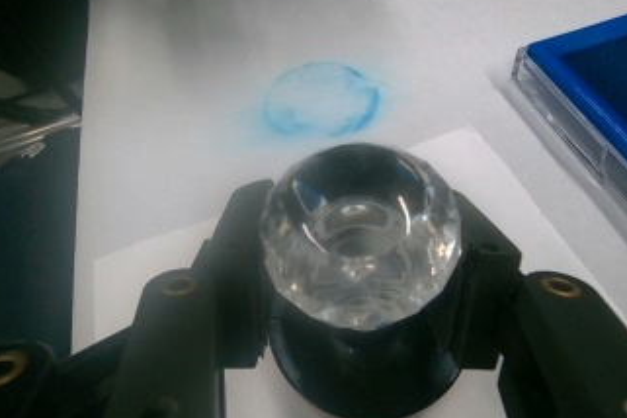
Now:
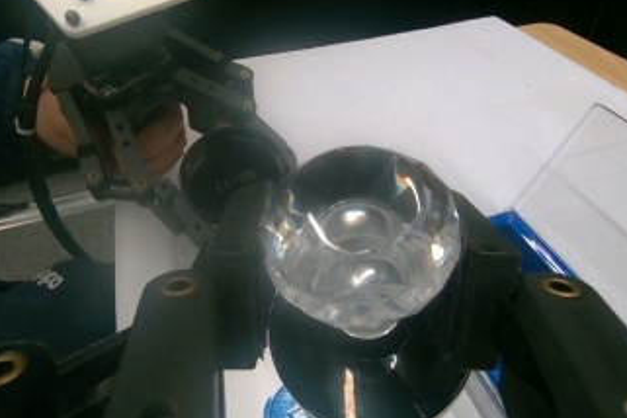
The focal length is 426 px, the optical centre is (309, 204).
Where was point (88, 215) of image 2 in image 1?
hidden
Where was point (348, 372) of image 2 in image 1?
moved
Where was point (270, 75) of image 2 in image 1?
out of view
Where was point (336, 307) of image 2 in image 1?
moved
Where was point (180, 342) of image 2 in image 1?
on the gripper
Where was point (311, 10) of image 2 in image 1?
out of view
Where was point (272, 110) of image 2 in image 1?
out of view
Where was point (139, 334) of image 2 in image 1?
on the gripper
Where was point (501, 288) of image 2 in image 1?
on the gripper
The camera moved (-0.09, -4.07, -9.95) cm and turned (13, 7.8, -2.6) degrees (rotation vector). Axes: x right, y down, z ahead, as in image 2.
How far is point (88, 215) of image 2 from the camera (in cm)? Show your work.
Same point in image 1: hidden, so can't triangulate
Estimated depth ≈ 120.0 cm
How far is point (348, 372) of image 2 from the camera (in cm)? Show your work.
Same point in image 1: it moved, so can't triangulate
Estimated depth ≈ 8.4 cm
